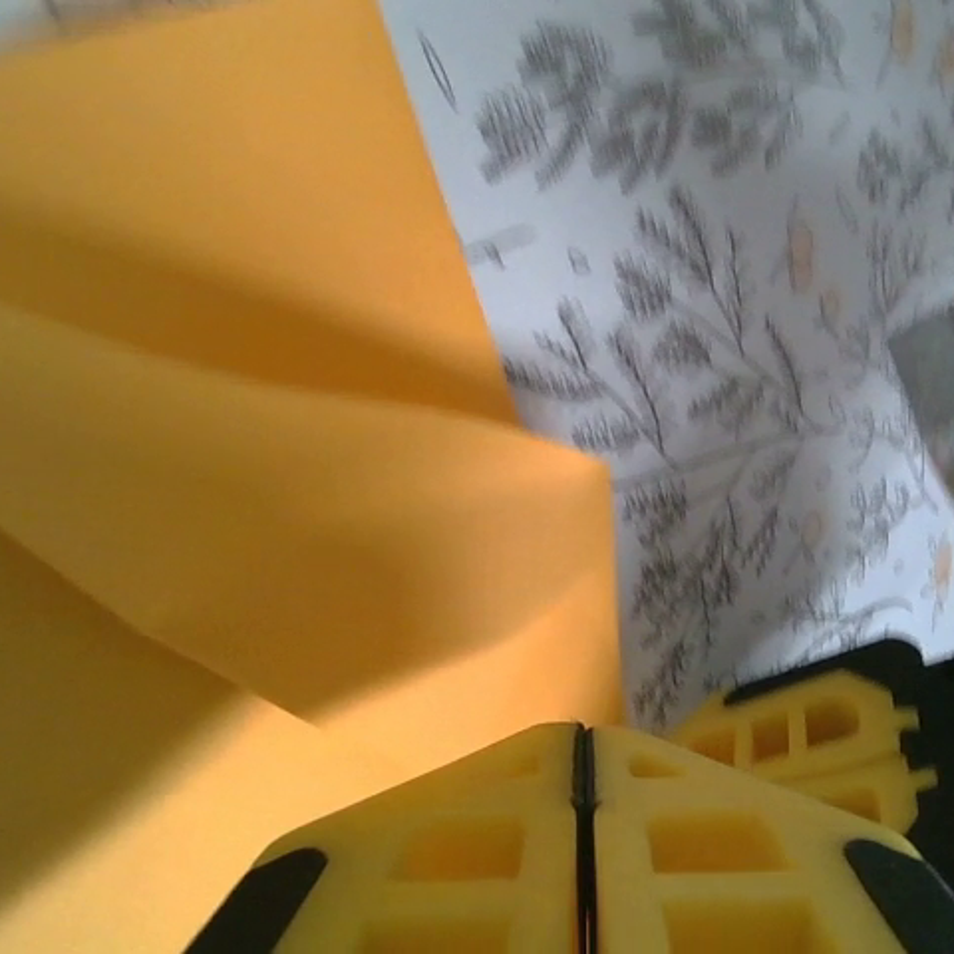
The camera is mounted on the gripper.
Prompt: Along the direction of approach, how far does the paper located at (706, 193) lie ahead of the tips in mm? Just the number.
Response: 87

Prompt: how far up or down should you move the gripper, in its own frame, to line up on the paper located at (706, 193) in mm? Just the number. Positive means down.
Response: -56

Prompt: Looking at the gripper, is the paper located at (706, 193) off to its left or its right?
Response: right

